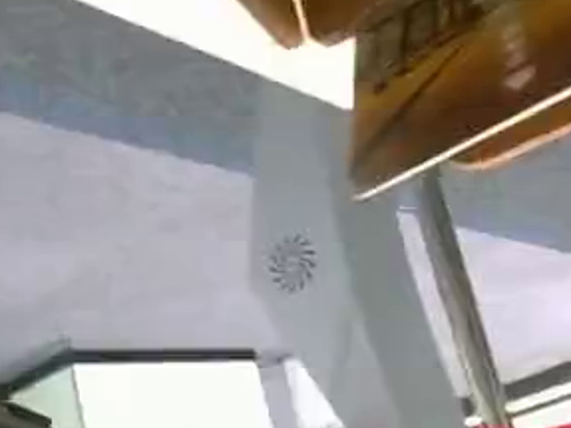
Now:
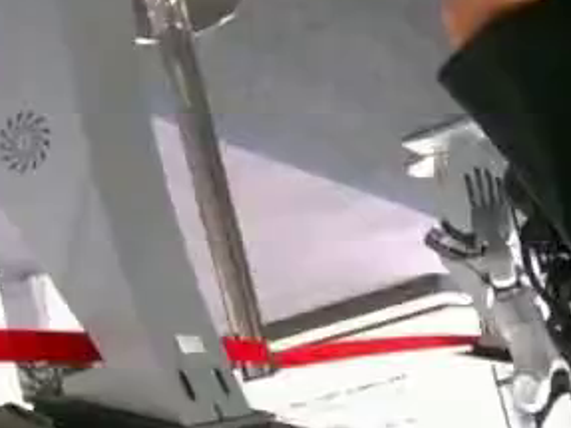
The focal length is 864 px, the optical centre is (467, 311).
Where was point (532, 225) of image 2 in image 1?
out of view
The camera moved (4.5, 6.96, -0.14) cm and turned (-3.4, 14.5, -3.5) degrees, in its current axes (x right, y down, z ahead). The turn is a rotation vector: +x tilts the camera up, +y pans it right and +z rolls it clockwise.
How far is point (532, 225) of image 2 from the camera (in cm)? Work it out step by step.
In image 1: out of view, so can't triangulate
Depth ~ 197.2 cm
